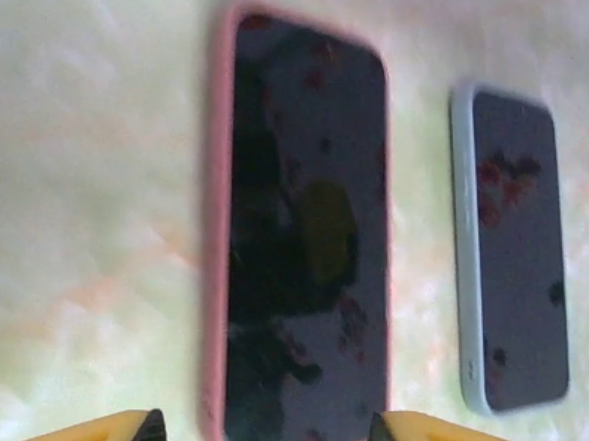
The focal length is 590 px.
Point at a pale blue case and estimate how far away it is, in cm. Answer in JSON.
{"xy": [512, 247], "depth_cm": 26.7}
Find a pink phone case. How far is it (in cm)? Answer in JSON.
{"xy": [217, 235], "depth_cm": 18.3}
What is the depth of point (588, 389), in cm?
31.6
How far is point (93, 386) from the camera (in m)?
0.163
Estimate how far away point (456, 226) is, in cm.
26.1
